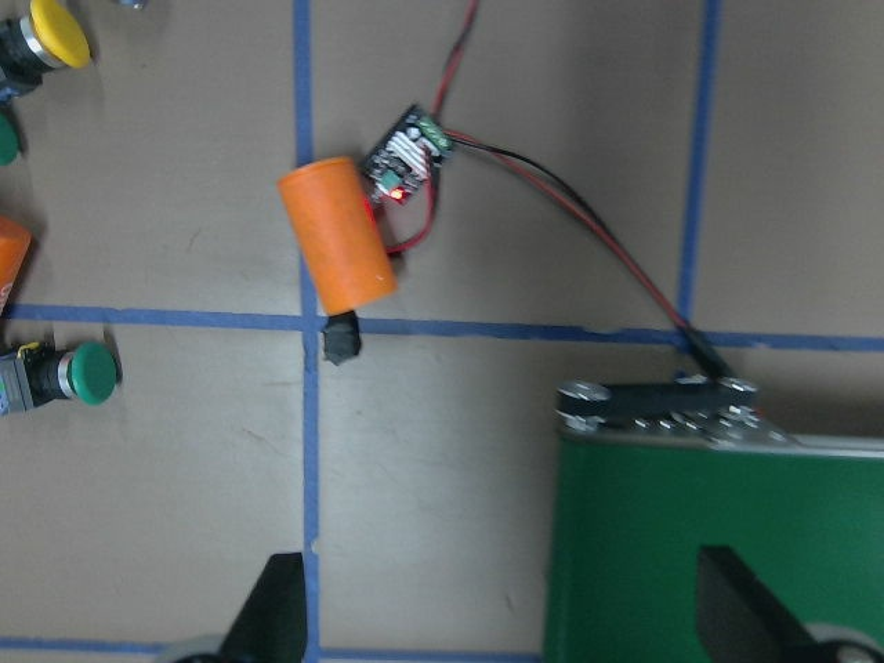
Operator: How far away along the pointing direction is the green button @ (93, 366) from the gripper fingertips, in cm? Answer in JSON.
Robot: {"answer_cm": 23.2}
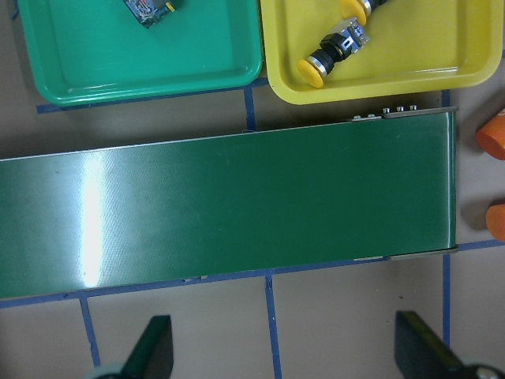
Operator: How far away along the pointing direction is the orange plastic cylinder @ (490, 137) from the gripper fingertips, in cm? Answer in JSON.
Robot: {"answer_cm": 27.4}
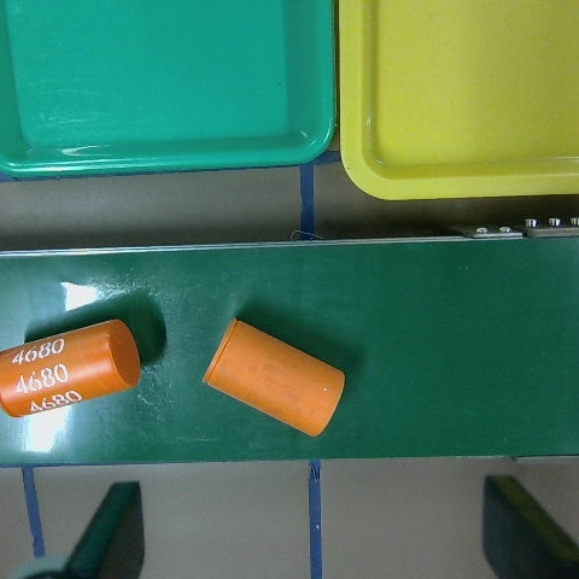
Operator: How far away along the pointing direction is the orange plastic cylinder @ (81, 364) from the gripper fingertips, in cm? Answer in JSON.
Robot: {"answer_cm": 18.8}
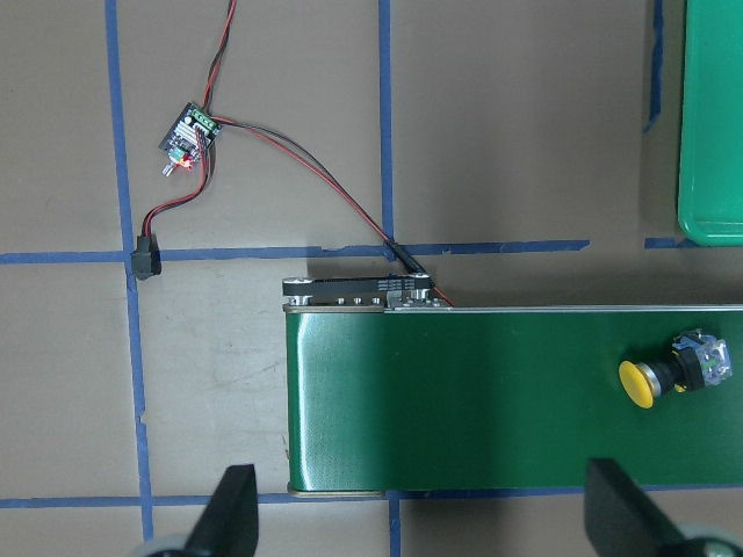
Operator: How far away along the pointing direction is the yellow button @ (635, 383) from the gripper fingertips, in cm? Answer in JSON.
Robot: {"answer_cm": 26.6}
